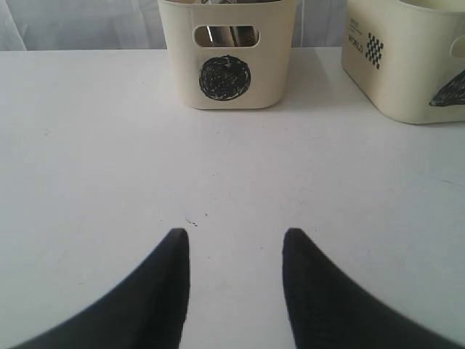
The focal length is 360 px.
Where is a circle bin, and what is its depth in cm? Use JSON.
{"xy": [226, 54], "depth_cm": 43.8}
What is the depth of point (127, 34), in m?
0.745
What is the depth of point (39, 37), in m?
0.752
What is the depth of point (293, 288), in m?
0.103
